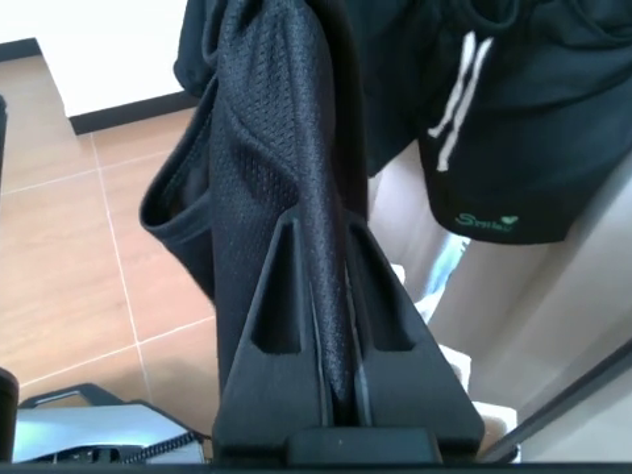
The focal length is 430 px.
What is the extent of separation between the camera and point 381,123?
625 mm

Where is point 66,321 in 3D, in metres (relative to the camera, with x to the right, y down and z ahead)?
(-0.664, 0.227, 1.080)

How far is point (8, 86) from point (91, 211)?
95.4 centimetres

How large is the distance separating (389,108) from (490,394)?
0.856 m

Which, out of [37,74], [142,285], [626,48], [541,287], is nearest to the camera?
[626,48]

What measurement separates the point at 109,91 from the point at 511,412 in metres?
1.689

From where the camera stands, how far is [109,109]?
5.197 feet

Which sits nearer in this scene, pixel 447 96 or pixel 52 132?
pixel 447 96

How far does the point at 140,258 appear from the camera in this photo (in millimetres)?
1221

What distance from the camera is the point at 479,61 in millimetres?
460

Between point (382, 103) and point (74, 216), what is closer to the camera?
point (382, 103)

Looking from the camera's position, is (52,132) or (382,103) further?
(52,132)

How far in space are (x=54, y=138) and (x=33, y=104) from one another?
28.2 cm

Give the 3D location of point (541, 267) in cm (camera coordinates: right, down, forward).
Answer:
(40.2, 5.5, 77.6)

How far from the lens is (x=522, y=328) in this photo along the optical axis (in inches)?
35.36

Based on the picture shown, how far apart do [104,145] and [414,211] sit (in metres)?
1.169

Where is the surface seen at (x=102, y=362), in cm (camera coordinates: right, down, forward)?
(-53.4, 31.5, 102.0)

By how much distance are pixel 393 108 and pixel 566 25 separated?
0.692ft

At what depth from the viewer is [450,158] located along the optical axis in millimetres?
590

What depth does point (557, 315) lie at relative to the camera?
31.54 inches

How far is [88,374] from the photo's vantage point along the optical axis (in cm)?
100.0

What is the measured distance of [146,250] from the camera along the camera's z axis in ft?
4.067

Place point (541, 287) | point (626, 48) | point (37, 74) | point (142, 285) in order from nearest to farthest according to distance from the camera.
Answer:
point (626, 48), point (541, 287), point (142, 285), point (37, 74)
